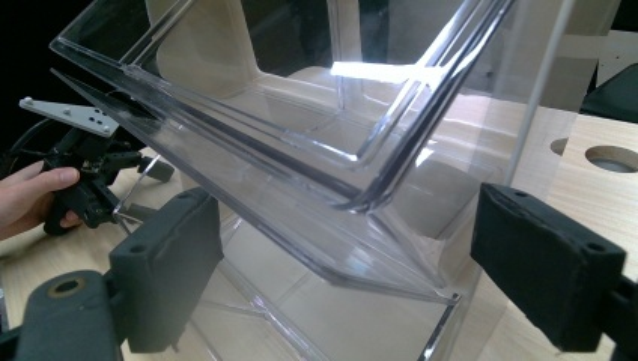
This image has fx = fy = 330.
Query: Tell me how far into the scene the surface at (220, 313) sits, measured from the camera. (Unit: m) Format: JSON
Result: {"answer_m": 0.274}
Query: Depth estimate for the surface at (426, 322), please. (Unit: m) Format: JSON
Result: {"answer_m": 0.241}
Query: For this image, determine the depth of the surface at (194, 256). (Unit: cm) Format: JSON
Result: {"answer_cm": 8.2}
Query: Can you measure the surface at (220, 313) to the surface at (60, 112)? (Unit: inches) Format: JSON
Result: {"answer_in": 9.7}
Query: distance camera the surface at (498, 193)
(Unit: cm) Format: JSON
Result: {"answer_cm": 8.9}
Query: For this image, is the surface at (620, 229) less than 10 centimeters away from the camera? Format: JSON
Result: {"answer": false}
